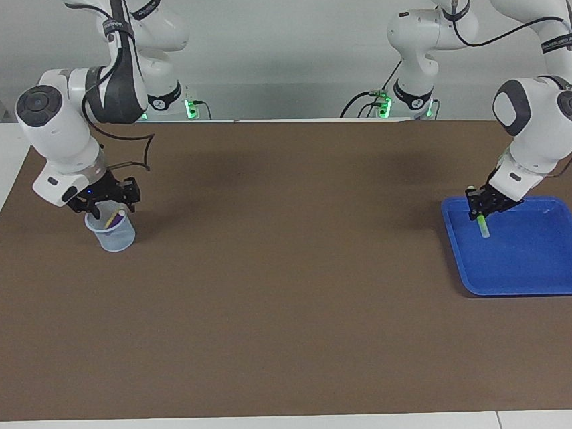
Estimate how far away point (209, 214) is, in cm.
104.7
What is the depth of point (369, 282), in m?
0.945
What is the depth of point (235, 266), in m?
0.964
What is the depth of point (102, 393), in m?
0.803
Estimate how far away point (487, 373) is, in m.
0.832
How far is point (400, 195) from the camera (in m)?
1.095
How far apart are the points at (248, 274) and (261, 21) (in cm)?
113.8
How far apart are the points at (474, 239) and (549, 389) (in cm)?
34.3
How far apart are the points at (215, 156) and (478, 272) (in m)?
0.743
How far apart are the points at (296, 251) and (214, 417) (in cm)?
39.1
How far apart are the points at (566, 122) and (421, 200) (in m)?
0.444
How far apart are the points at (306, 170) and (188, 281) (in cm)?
43.3
